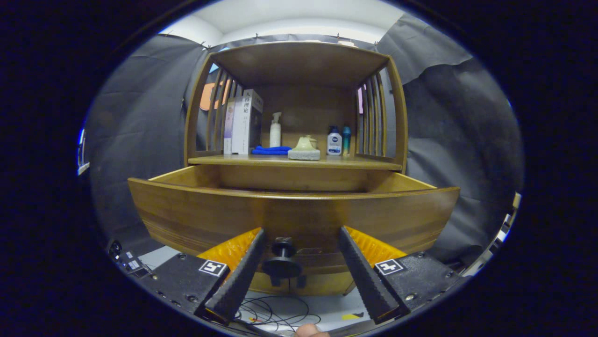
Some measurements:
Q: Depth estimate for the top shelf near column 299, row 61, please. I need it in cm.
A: 37.2 centimetres.
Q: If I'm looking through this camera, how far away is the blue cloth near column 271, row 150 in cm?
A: 49.4 centimetres.
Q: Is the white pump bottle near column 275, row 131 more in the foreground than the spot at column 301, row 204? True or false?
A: False.
